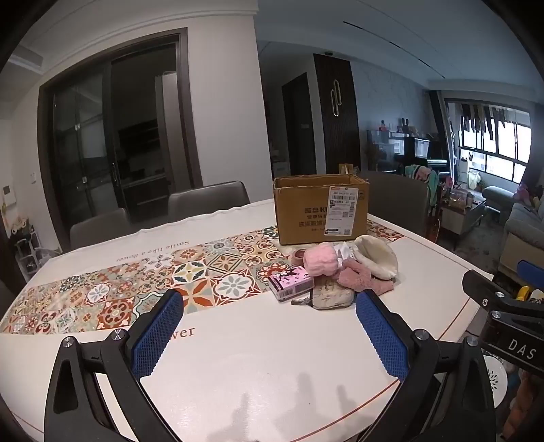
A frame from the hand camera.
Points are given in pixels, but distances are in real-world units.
Euclidean distance point (x=395, y=117) to point (x=211, y=378) - 4.12 metres.
foreground pick, point (x=97, y=179) vs point (x=298, y=263) - Point (x=298, y=263).
front-most of point (x=395, y=117), point (x=179, y=167) - Point (x=179, y=167).
estimated depth of point (x=211, y=378) - 0.22 metres.
Euclidean point (x=315, y=353)–point (x=179, y=167) - 1.71 metres.
measured depth of point (x=168, y=114) - 1.42 metres.
lens-to-point (x=315, y=353) distance - 0.24 metres.
